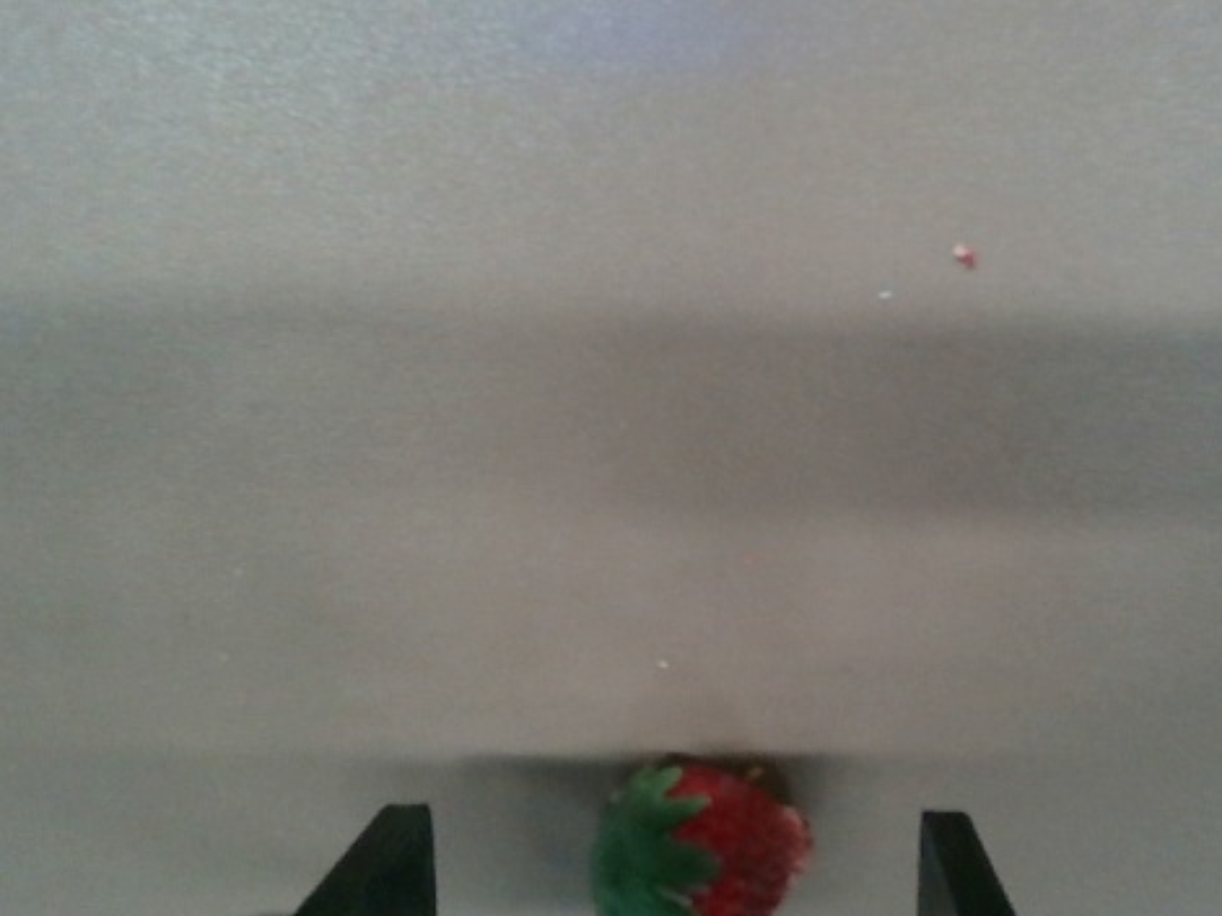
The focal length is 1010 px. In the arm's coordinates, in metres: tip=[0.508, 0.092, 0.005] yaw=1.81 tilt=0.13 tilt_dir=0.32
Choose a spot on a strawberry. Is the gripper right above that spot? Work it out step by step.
Strawberry: at (701, 855)
Going straight down, the gripper lands at: (685, 847)
Error right in the image ≈ 0.003 m
Error up in the image ≈ 0.004 m
Image right, in the arm's axes = (cos(yaw), sin(yaw)) = (cos(1.81), sin(1.81)) = (-0.237, 0.972)
Image up, in the arm's axes = (-sin(yaw), cos(yaw)) = (-0.972, -0.237)
Move = error right · image right + error up · image up = 0.003 · (-0.237, 0.972) + 0.004 · (-0.972, -0.237) = (-0.005, 0.002) m
Target = tip + move = (0.508, 0.092) + (-0.005, 0.002) = (0.503, 0.094) m
Distance to move = √((-0.005)² + 0.002²) = 0.005 m
Lined up (within 0.02 m)? 0.005 < 0.02, so yes
